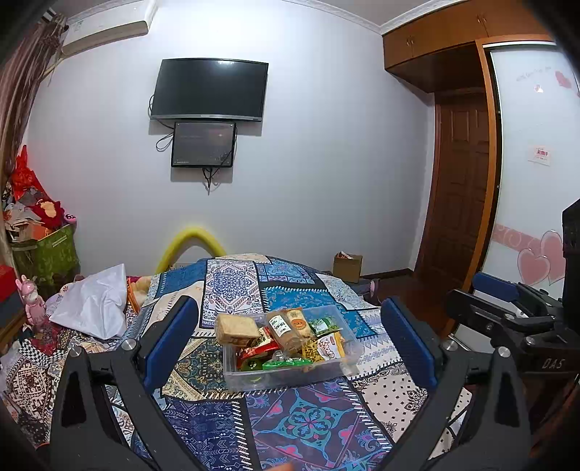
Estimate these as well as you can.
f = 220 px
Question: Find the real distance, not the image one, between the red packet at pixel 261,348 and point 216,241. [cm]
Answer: Approx. 119.9 cm

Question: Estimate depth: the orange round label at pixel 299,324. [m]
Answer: Approx. 0.413 m

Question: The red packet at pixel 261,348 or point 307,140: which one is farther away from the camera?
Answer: Point 307,140

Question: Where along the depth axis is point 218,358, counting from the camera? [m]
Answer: Approx. 0.401 m

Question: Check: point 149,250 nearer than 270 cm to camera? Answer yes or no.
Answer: Yes

